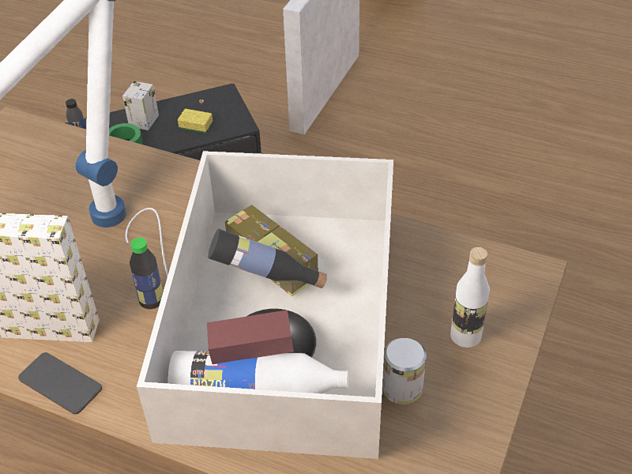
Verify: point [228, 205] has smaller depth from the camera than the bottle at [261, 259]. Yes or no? no
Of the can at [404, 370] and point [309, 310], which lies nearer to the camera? the can at [404, 370]
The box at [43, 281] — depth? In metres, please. 1.63 metres
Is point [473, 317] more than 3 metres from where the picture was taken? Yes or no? no
